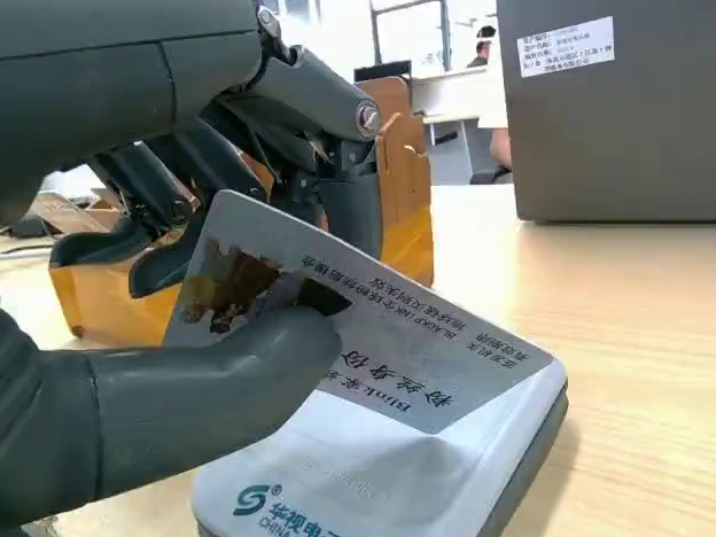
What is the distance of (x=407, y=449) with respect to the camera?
152mm

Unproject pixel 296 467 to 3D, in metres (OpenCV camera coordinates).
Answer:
(-0.019, 0.061, 0.150)

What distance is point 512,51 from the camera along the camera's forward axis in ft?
1.237

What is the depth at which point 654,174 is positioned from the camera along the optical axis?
1.209 feet

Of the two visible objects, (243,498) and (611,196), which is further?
(611,196)

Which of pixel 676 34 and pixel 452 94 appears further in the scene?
pixel 452 94

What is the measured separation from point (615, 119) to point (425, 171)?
0.165m

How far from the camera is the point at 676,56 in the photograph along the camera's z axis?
330 millimetres

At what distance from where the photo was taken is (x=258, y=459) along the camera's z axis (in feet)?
0.512

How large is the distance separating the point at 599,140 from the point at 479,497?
32.7cm

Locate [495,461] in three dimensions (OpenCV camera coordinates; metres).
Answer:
(0.040, 0.056, 0.142)

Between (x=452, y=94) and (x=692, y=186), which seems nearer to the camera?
(x=692, y=186)

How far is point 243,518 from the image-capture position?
134mm

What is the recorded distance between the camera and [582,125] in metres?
0.377

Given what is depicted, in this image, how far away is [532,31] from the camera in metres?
0.365

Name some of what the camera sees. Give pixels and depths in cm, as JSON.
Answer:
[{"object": "card reader", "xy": [392, 475], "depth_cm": 14.3}]

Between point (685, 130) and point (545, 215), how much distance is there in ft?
0.377

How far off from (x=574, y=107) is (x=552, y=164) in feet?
0.152
